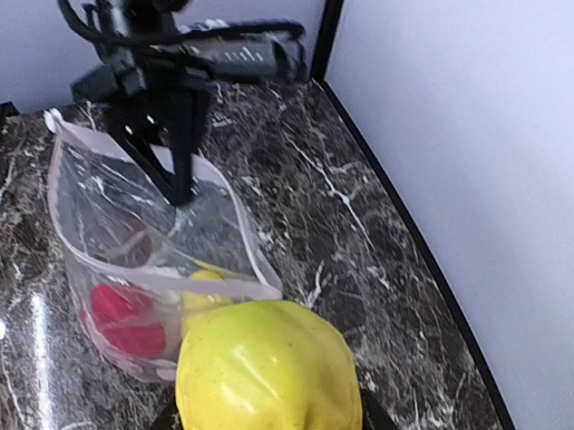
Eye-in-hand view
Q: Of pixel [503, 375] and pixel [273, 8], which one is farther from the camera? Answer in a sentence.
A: Between pixel [503, 375] and pixel [273, 8], the one that lies farther from the camera is pixel [273, 8].
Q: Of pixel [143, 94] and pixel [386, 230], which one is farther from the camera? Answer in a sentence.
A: Between pixel [143, 94] and pixel [386, 230], the one that lies farther from the camera is pixel [386, 230].
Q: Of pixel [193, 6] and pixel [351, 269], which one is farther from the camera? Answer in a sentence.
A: Between pixel [193, 6] and pixel [351, 269], the one that lies farther from the camera is pixel [193, 6].
